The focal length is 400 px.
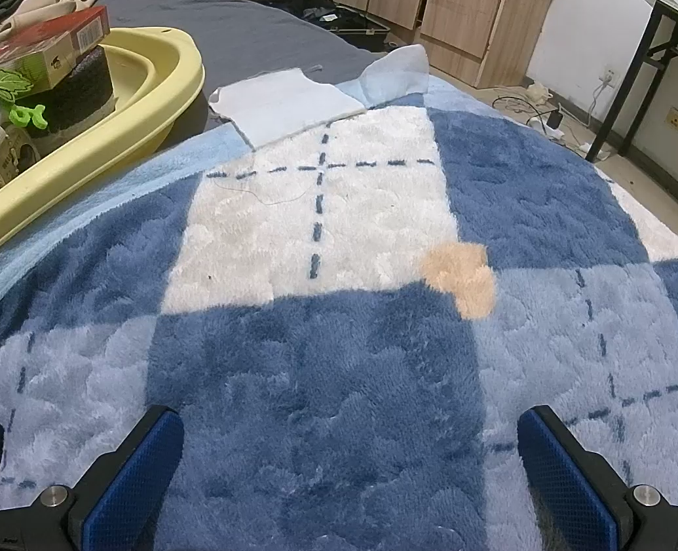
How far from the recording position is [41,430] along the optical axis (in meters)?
0.10

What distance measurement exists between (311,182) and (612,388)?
0.14 metres

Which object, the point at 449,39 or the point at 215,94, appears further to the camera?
the point at 449,39

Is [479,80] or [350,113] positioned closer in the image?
[350,113]

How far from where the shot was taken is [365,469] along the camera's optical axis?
0.10 meters

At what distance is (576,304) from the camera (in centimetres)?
13.7

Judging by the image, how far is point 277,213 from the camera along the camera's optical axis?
0.16m

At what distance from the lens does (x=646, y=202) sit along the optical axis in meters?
1.27

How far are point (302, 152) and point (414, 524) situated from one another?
16.0 cm

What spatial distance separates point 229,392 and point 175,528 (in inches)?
1.66

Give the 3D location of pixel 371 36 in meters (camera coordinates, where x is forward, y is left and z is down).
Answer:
(1.639, -0.140, -1.083)

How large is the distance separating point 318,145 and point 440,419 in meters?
0.14

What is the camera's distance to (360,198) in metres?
0.17

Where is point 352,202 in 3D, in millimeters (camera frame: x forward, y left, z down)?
(164, -5, -30)

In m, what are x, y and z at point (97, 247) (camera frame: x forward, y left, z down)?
(0.145, 0.096, -0.013)

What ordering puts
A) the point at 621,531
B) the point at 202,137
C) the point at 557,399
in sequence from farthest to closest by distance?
the point at 202,137 > the point at 557,399 > the point at 621,531

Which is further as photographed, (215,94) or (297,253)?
(215,94)

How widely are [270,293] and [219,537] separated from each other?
78 mm

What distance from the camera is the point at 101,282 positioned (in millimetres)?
135

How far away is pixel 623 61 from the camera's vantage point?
4.384ft

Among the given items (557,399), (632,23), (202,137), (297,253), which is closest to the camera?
(557,399)

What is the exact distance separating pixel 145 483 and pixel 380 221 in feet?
0.40

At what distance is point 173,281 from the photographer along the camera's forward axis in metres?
0.14
